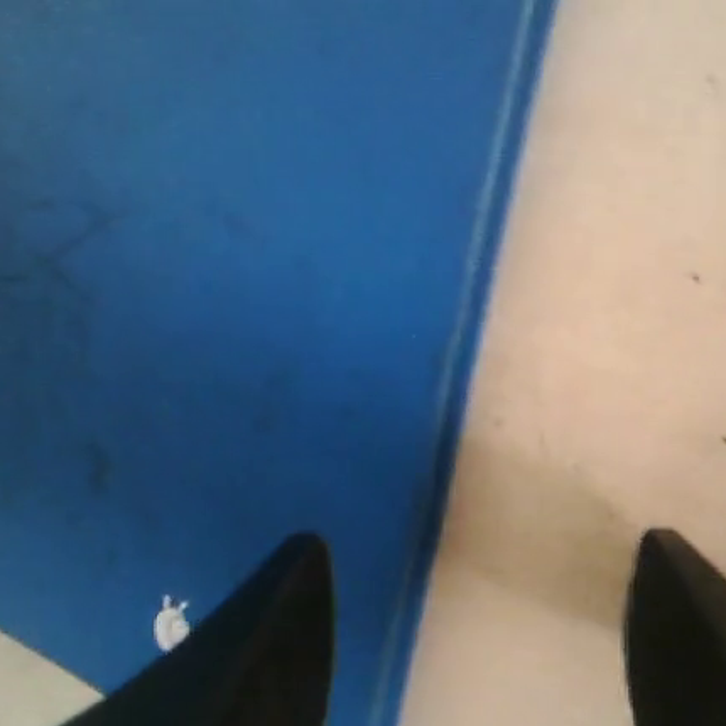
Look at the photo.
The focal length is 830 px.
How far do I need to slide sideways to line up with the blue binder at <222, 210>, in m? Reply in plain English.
The horizontal offset in the image from the tool tip to the blue binder at <222, 210> is 0.049 m left.
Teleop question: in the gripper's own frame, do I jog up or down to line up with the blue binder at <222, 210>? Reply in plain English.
In gripper coordinates, the vertical direction toward the blue binder at <222, 210> is up.
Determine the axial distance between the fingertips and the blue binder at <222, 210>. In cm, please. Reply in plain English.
The forward distance from the fingertips along the gripper's axis to the blue binder at <222, 210> is 6.2 cm.
